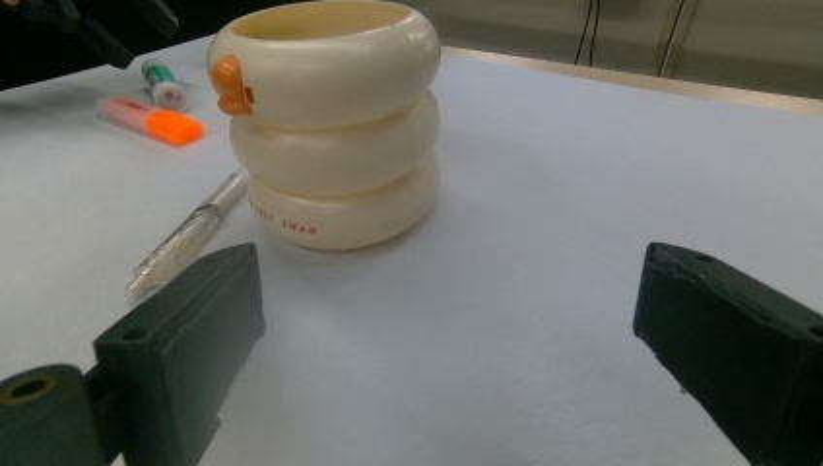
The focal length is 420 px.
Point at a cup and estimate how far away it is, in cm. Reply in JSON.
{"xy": [330, 117], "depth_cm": 16.3}
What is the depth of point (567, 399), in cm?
14.5
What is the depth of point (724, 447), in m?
0.130
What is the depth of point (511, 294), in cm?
18.5
